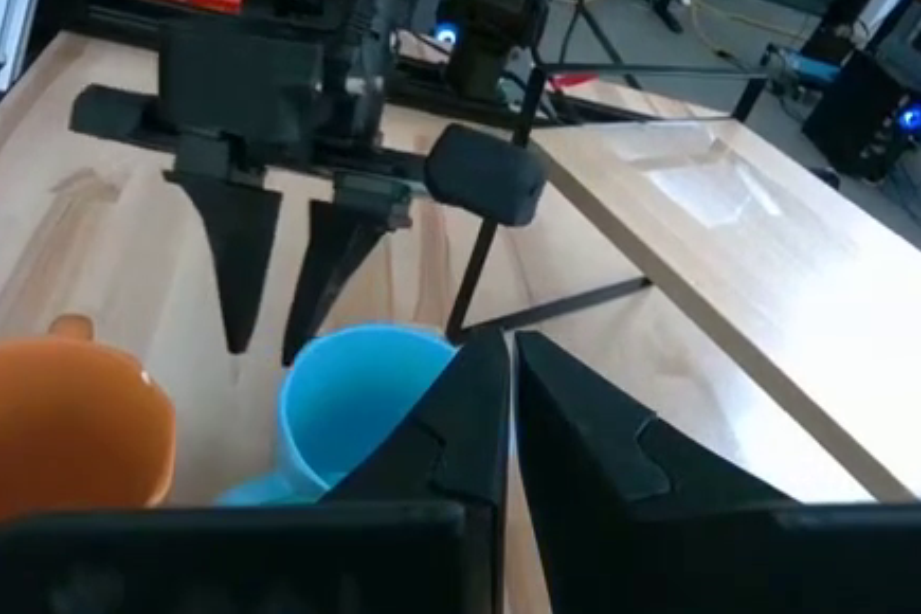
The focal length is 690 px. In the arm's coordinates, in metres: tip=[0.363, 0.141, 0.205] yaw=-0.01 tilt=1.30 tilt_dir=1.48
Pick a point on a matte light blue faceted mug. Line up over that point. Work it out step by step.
Matte light blue faceted mug: pixel (367, 369)
Spot straight below the gripper: (409, 599)
Offset right in the picture ≈ -0.011 m
Offset up in the picture ≈ 0.115 m
Picture right, in the arm's axes = (cos(yaw), sin(yaw)) = (cos(-0.01), sin(-0.01)) = (1.000, -0.010)
Picture up, in the arm's axes = (-sin(yaw), cos(yaw)) = (0.010, 1.000)
Move = offset right × picture right + offset up × picture up = -0.011 × (1.000, -0.010) + 0.115 × (0.010, 1.000) = (-0.010, 0.115) m
Goal = tip + move = (0.363, 0.141) + (-0.010, 0.115) = (0.353, 0.256) m
Length of the move = √((-0.010)² + 0.115²) = 0.115 m
Lined up before moving (within 0.02 m)? 0.115 ≥ 0.02, so no
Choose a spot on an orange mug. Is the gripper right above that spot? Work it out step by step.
Orange mug: pixel (24, 426)
Spot straight below the gripper: (409, 599)
Offset right in the picture ≈ -0.126 m
Offset up in the picture ≈ 0.077 m
Picture right, in the arm's axes = (cos(yaw), sin(yaw)) = (cos(-0.01), sin(-0.01)) = (1.000, -0.010)
Picture up, in the arm's axes = (-sin(yaw), cos(yaw)) = (0.010, 1.000)
Move = offset right × picture right + offset up × picture up = -0.126 × (1.000, -0.010) + 0.077 × (0.010, 1.000) = (-0.125, 0.078) m
Goal = tip + move = (0.363, 0.141) + (-0.125, 0.078) = (0.238, 0.219) m
Length of the move = √((-0.125)² + 0.078²) = 0.147 m
Lined up (within 0.02 m)? 0.147 ≥ 0.02, so no
